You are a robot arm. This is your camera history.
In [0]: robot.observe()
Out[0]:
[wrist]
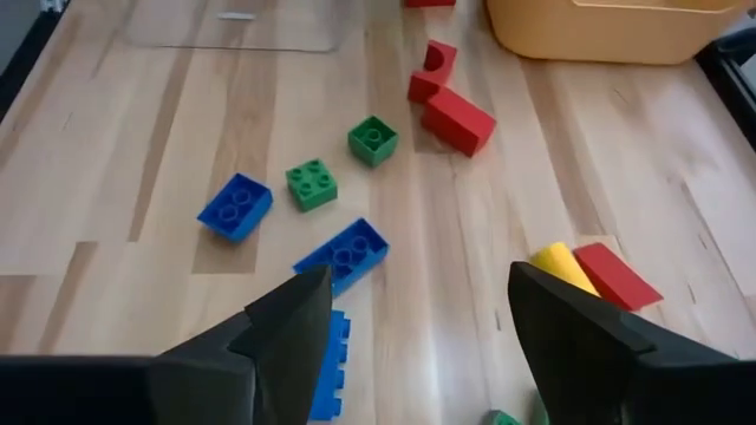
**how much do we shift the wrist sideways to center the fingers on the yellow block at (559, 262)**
Right by 119 mm.

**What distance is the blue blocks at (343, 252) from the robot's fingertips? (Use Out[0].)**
176 mm.

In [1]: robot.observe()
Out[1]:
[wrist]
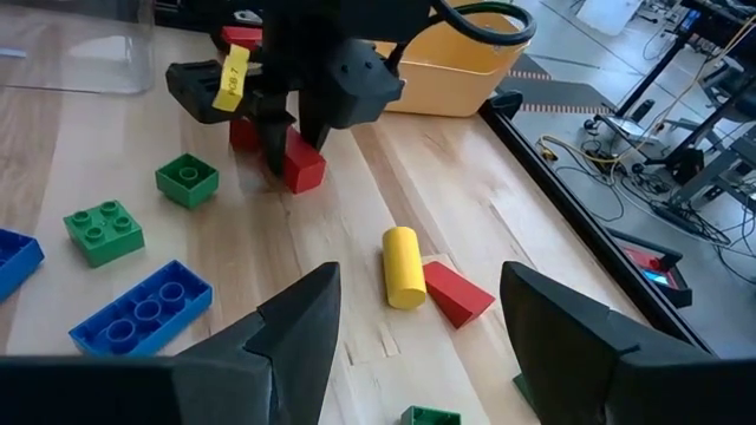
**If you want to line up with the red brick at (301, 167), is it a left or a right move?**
Left.

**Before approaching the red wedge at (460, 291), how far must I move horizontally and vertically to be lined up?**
Right by 50 mm, down by 108 mm.

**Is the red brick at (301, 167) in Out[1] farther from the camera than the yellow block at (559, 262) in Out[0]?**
Yes.

